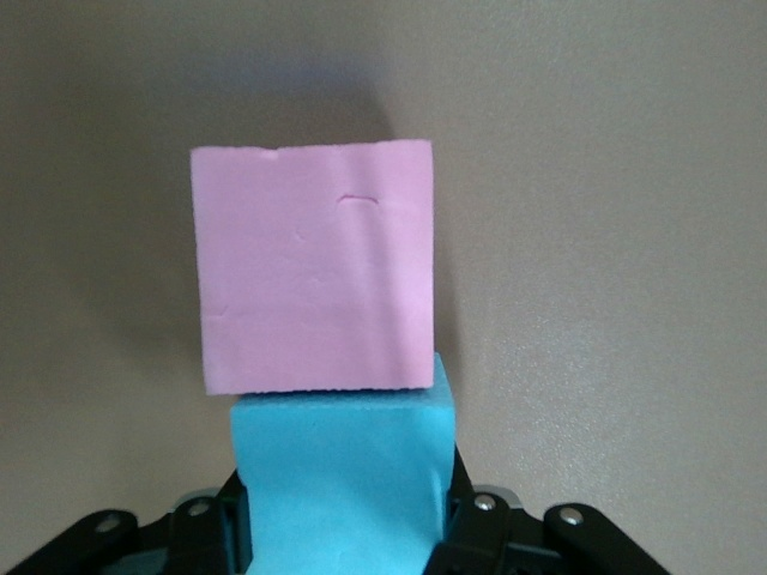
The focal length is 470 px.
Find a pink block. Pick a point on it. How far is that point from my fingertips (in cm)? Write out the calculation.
Where the fingertips would meet: at (355, 458), depth ≈ 16.4 cm
Pink block: at (315, 234), depth ≈ 11.5 cm
Forward = object depth - fingertip depth = 11.5 - 16.4 = -4.9 cm
Right of the fingertips ≈ -0.7 cm
Down from the fingertips ≈ -7.3 cm
Distance = sqrt(forward^2 + right^2 + down^2) = sqrt((-4.9)^2 + (-0.7)^2 + (-7.3)^2) = 8.8 cm
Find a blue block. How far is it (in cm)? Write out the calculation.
Pixel: (344, 470)
Edges: (245, 486), (452, 462)
Size in pixels = sqrt((452 - 245)^2 + (486 - 462)^2) = 208 px
Real size ≈ 5.4 cm
Depth = focal length * real size / size in pixels = 470 * 5.4 / 208 = 12.2 cm
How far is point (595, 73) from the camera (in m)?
0.163
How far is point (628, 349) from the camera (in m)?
0.174
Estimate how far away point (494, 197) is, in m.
0.170
